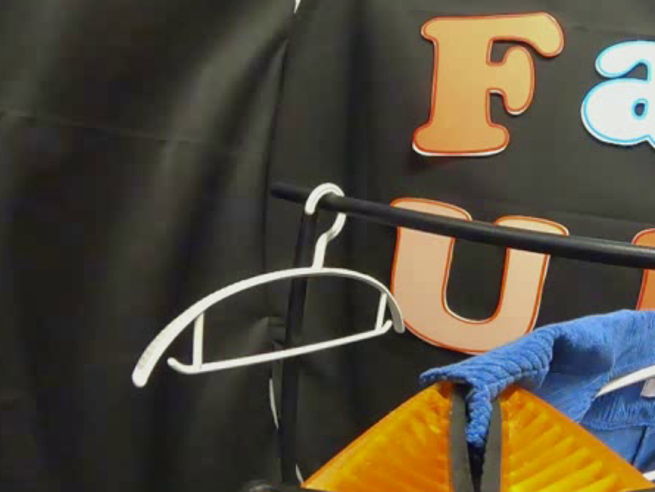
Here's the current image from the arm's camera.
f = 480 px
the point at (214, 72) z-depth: 30.2 inches
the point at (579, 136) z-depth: 26.8 inches
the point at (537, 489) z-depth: 3.4 inches
